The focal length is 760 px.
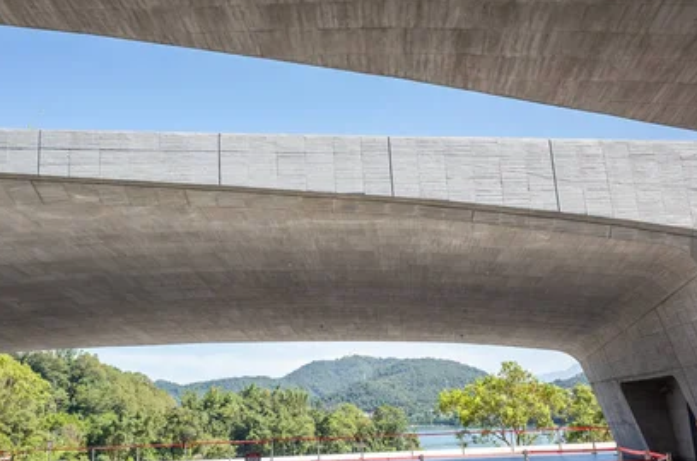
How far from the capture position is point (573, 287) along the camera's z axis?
19541 mm

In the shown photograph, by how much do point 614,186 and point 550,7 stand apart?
8255 millimetres

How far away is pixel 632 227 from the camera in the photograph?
1430cm

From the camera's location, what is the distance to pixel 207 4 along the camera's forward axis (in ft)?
19.5

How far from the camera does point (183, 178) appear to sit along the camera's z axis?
12281 millimetres

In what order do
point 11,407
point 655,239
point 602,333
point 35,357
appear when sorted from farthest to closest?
point 35,357 → point 11,407 → point 602,333 → point 655,239

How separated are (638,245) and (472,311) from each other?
29.5 feet

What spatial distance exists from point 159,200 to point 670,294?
1134 cm

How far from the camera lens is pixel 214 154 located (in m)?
12.4

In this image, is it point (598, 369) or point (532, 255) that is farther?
point (598, 369)

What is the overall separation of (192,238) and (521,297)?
32.5 ft

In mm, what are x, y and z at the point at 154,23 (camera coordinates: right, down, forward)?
(-1596, -1708, 6146)

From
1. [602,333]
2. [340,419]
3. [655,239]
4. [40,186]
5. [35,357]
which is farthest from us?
[35,357]

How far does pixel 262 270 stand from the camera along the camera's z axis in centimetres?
1894

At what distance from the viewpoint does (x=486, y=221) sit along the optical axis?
46.4ft

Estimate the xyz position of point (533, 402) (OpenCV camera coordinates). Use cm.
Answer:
(1019, 946, 4266)

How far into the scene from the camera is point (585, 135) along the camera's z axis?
547 inches

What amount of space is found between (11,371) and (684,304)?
34.8 metres

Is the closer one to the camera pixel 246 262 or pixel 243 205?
pixel 243 205

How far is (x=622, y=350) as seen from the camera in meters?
23.0

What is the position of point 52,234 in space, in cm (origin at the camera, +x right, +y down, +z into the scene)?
(-604, 9, 1521)

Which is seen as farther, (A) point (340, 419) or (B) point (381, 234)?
(A) point (340, 419)

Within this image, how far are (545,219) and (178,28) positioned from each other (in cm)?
944
